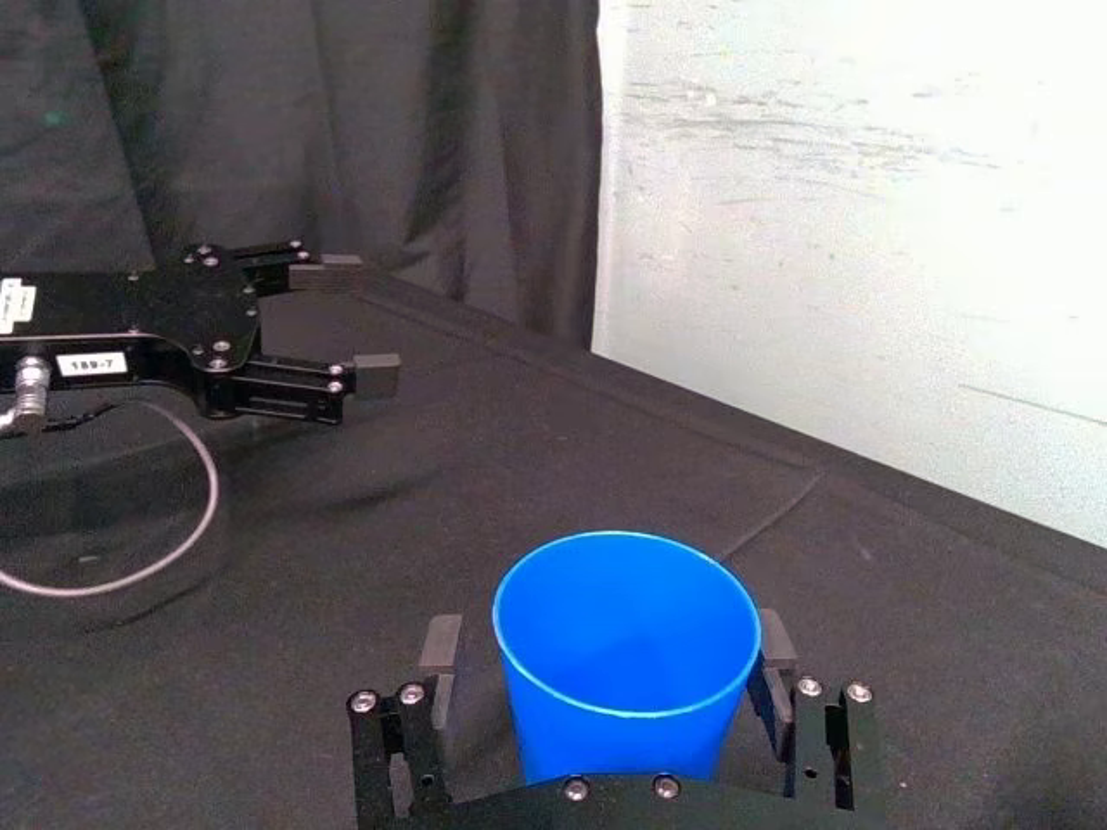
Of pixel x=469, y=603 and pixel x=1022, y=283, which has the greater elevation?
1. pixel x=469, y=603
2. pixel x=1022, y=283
2
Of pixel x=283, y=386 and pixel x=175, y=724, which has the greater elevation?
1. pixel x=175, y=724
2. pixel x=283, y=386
2
